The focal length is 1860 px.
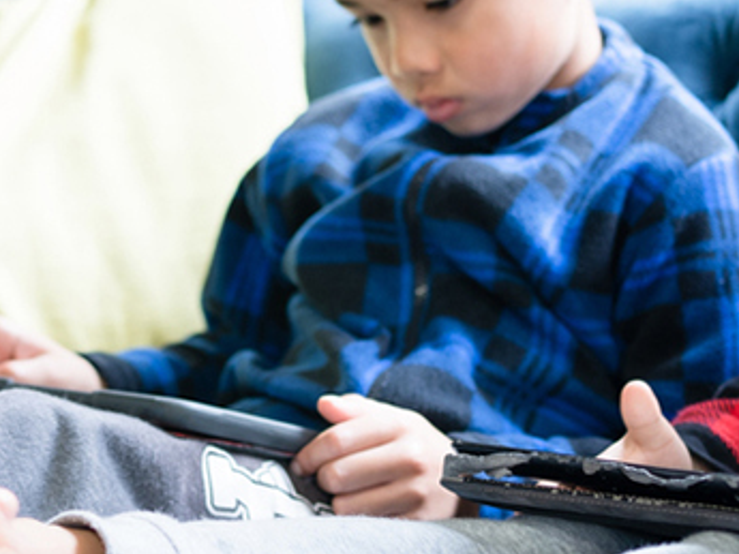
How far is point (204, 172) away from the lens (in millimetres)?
1415

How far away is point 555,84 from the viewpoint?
1.22 m

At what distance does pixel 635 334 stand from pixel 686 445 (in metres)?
0.16

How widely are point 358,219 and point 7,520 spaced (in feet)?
1.73

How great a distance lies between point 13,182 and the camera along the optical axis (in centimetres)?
140

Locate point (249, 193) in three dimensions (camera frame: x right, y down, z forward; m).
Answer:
(-0.09, -0.06, 1.34)

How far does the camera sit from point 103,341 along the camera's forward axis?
4.51ft

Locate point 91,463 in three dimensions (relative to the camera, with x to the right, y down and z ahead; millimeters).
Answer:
(-140, 93, 925)

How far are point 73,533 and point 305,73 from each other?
0.81 m

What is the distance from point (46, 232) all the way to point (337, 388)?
0.35 meters

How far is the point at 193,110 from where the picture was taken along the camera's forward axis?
4.71 feet

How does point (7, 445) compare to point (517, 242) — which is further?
point (517, 242)

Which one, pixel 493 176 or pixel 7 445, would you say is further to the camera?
pixel 493 176

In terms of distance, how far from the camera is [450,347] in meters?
1.13

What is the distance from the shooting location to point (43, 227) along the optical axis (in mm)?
1388

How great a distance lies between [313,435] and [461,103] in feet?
0.96

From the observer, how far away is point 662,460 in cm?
95

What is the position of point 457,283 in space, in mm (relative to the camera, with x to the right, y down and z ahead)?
(53, 4, 1166)

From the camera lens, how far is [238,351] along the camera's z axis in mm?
1289

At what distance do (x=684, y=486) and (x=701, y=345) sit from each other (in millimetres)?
341
